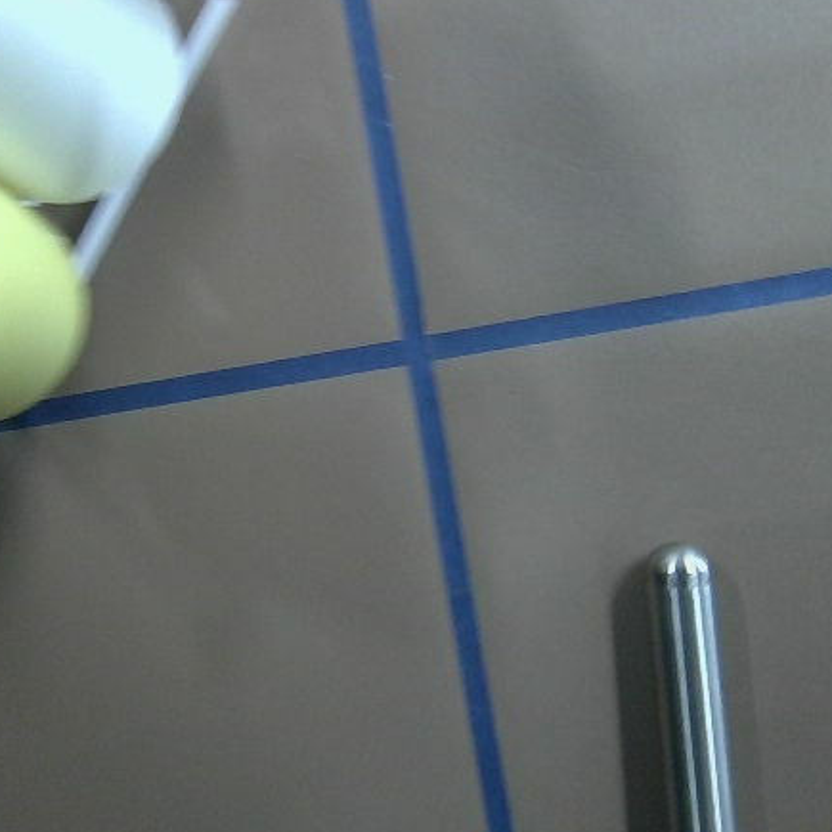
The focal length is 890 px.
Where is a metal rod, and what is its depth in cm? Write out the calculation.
Position in the image: (683, 591)
Edge pixels: (666, 706), (722, 700)
Apparent size = √((722 - 666)² + (706 - 700)²) = 56 px
Real size ≈ 1.9 cm
Distance = focal length · real size / apparent size = 890 · 1.9 / 56 = 30.2 cm
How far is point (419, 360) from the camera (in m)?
0.334
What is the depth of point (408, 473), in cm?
33.6
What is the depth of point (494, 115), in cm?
32.6
